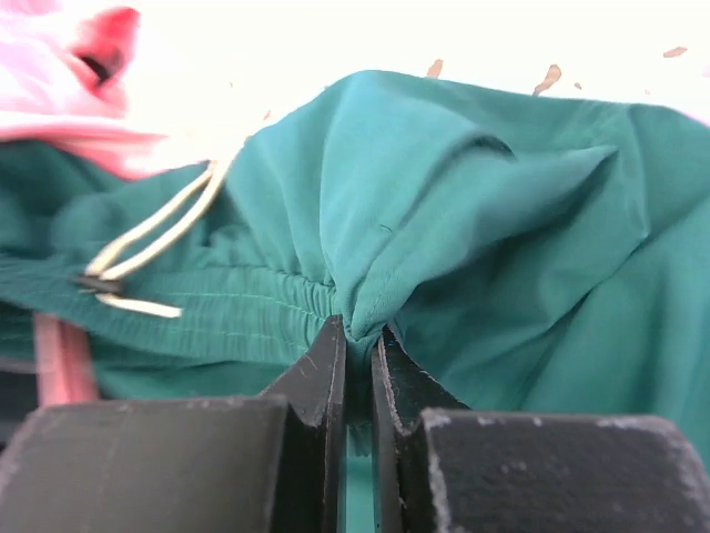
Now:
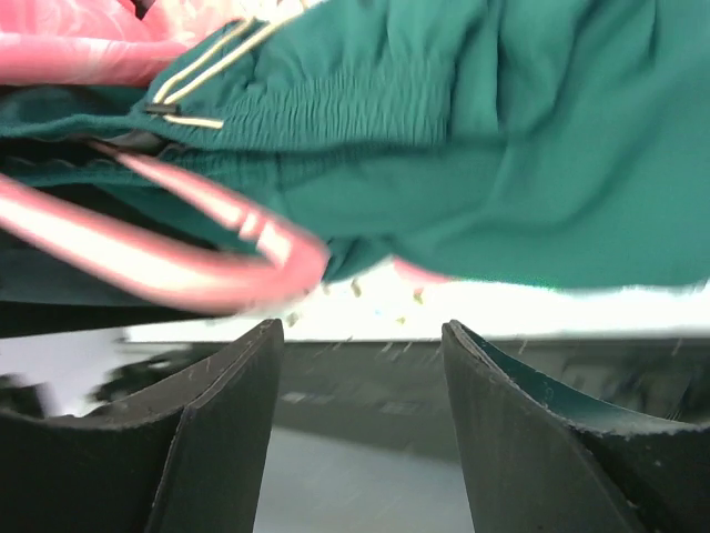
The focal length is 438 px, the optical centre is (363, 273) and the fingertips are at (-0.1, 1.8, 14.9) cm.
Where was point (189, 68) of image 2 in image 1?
[142, 227]
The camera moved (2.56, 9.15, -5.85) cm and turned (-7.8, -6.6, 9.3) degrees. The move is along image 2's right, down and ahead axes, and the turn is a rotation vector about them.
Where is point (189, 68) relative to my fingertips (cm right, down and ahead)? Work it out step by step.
Match in image 1: (142, 227)
Lens distortion: small
With the camera's turn undone = (142, 227) rotated by (7.8, 6.6, -9.3) degrees = (190, 201)
Shift in y = 201 - 68 = 133 px
Pixels from centre = 201 - 273 = -72 px
Depth = (focal length × move down - pixels from centre × move ahead) / shift = (438 × 9.15 - (-72) × (-5.85)) / 133 = (4007.7 - 421.2) / 133 = 3586.5 / 133 = 27.0 cm
Right of the camera ≈ -10.9 cm
Down from the camera ≈ -12.8 cm
From the fingertips = (right, down, depth) - fingertips = (-10.9, -12.8, 27.0) - (-0.1, 1.8, 14.9) = (-10.8, -14.6, 12.1) cm
Between the fingers? no
